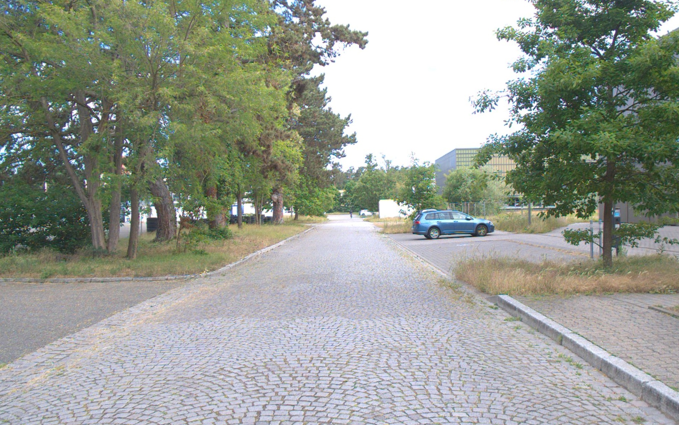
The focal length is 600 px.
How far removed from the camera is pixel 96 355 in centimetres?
693

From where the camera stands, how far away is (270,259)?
21.3 meters

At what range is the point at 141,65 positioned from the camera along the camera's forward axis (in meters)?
14.0

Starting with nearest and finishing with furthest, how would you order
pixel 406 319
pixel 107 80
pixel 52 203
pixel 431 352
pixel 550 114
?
pixel 431 352
pixel 406 319
pixel 550 114
pixel 107 80
pixel 52 203

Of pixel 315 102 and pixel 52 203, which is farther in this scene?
pixel 315 102

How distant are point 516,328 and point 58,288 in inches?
416

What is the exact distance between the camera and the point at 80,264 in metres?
16.2

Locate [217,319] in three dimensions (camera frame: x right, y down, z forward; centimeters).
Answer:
(-182, 151, 899)

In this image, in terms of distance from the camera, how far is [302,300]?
34.4 ft

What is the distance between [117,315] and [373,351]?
528cm

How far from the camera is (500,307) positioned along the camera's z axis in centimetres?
975

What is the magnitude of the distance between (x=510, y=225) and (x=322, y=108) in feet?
78.2

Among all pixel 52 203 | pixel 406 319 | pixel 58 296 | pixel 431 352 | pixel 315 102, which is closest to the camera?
pixel 431 352

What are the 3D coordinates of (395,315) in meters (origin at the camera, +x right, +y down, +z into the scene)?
(0.83, 1.45, 8.86)

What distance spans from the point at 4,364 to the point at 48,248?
1200 cm

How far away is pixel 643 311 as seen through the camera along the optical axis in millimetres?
8037

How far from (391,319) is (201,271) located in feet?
28.2

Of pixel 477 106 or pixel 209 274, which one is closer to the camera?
pixel 477 106

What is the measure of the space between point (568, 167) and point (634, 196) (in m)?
1.38

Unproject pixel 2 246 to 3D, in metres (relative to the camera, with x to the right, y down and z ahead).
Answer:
(-9.62, 0.91, 17.33)

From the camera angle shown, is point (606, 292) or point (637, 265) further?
point (637, 265)

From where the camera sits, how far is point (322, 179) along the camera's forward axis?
59367mm

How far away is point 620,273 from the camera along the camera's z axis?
11314mm
